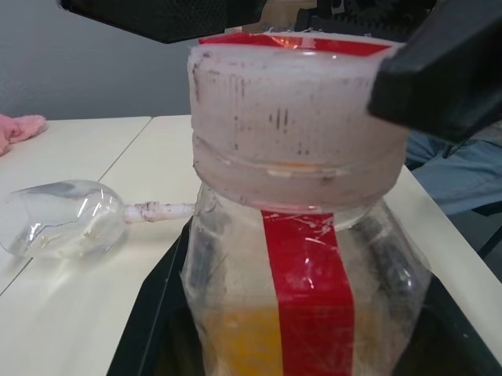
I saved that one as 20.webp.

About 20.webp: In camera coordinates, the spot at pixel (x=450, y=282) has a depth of twenty-three centimetres.
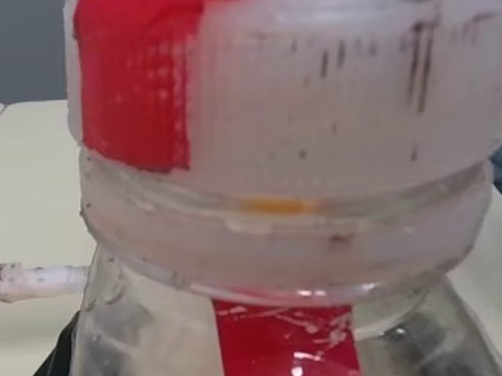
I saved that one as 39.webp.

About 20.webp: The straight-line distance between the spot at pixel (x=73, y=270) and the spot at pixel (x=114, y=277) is four centimetres.
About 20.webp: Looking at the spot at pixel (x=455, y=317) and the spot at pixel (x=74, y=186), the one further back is the spot at pixel (x=74, y=186).
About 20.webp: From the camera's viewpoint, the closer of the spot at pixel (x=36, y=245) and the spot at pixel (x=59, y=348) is the spot at pixel (x=59, y=348).
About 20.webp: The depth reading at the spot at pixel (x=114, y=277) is twenty-five centimetres.
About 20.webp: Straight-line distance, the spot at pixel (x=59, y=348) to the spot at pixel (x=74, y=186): thirteen centimetres.
